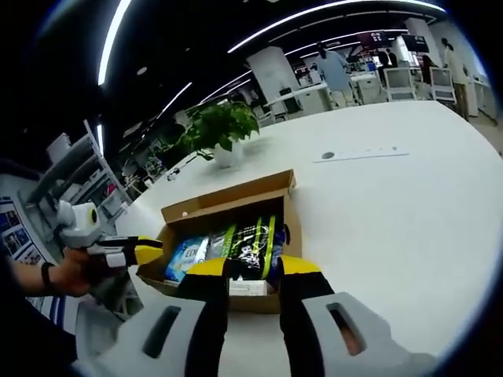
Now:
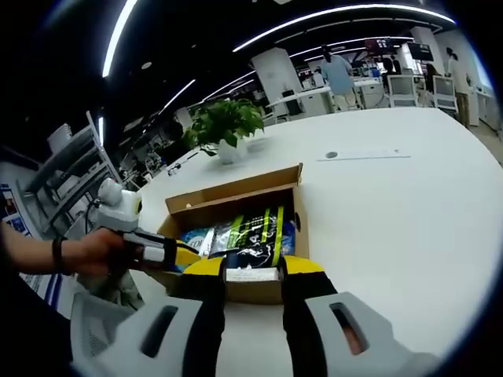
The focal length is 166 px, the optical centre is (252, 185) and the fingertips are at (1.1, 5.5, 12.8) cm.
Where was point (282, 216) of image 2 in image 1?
[274, 225]
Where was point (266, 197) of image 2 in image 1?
[258, 206]
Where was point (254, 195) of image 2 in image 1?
[247, 203]
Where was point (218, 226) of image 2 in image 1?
[212, 235]
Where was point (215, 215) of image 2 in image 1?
[210, 224]
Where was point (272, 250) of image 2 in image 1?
[263, 262]
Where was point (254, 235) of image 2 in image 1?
[245, 245]
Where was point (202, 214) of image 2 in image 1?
[197, 223]
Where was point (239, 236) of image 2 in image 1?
[232, 246]
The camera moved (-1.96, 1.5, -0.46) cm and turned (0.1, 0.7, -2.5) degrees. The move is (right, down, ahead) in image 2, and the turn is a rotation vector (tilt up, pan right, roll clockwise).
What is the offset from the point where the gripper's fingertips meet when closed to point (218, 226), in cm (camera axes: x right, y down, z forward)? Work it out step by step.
In image 1: (212, 235)
Lens distortion: too large to triangulate
Estimated depth: about 31.5 cm
Right of the camera: about -6.7 cm
Down from the camera: about 8.0 cm
From the fingertips = (right, down, depth) - fingertips = (-6.7, 8.0, 31.5) - (1.1, 5.5, 12.8) = (-7.8, 2.5, 18.7) cm
If I closed now, would that point be between the fingertips? no
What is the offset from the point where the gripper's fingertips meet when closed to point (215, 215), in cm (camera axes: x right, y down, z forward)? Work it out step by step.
In image 1: (210, 224)
Lens distortion: small
Without the rotation = (210, 224) rotated by (-0.1, -0.7, 2.5) degrees = (206, 223)
Parallax in x = 206 - 215 = -9 px, too small to triangulate
Estimated depth: about 32.3 cm
Right of the camera = (x - centre x) * depth / focal length = (215 - 252) * 32.3 / 166 = -7.2 cm
Down from the camera = (y - centre y) * depth / focal length = (215 - 185) * 32.3 / 166 = 5.8 cm
From the fingertips = (right, down, depth) - fingertips = (-7.2, 5.8, 32.3) - (1.1, 5.5, 12.8) = (-8.3, 0.3, 19.5) cm
If I closed now, would that point be between the fingertips? no
